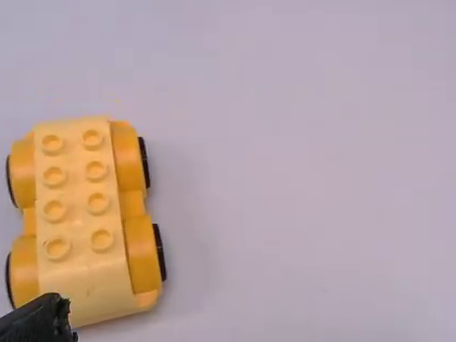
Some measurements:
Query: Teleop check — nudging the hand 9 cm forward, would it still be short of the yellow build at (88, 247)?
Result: no
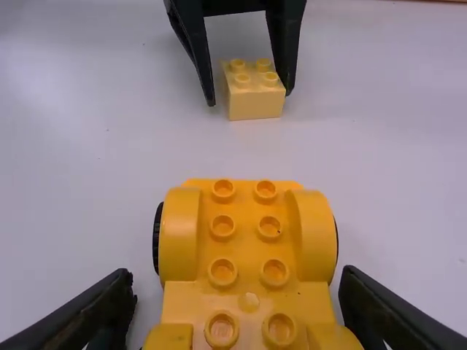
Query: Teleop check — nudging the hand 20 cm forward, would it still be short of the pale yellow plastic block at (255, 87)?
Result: no
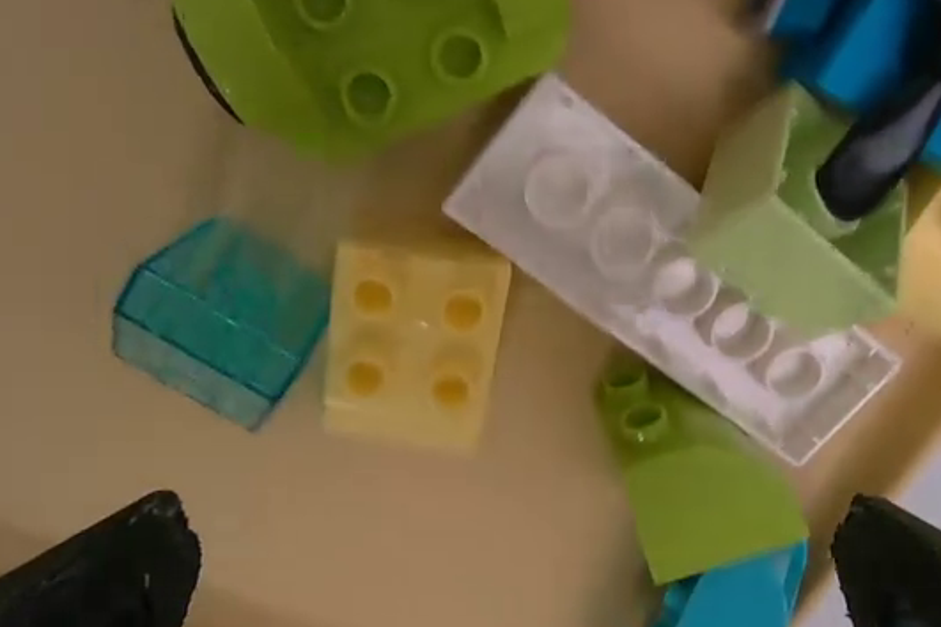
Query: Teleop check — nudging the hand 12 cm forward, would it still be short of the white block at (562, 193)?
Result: no
